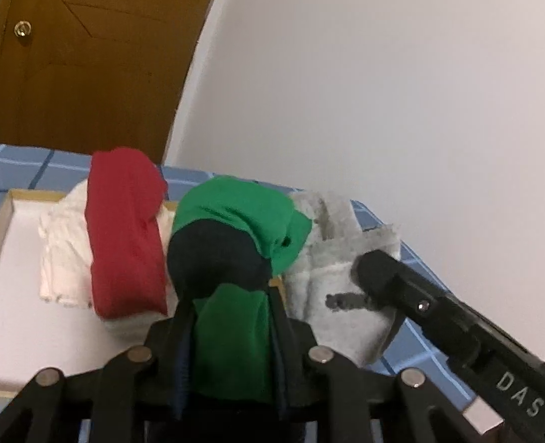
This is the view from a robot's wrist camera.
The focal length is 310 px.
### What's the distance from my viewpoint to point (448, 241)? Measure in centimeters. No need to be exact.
about 67 cm

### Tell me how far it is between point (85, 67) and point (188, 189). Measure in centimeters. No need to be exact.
about 90 cm

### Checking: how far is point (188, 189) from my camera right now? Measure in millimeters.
about 522 mm

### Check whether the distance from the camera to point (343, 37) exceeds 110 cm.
no

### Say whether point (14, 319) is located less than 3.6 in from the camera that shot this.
no

